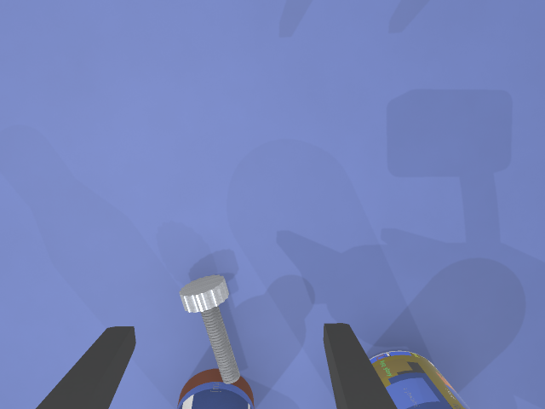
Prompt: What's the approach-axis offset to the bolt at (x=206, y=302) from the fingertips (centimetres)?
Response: 11.8 centimetres

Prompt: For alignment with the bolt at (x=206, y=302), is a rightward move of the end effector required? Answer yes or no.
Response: no

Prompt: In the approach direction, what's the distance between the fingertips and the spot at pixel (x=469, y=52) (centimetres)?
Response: 17.4 centimetres

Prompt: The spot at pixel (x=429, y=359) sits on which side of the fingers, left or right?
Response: right

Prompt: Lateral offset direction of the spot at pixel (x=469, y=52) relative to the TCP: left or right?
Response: right

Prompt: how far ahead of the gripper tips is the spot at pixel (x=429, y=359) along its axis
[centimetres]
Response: 14.9 centimetres

